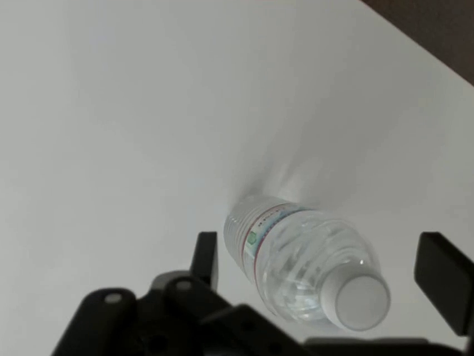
the cap how wide
Answer:
27 millimeters
Checking: how far is the bottle from my camera right now?
Answer:
190 millimeters
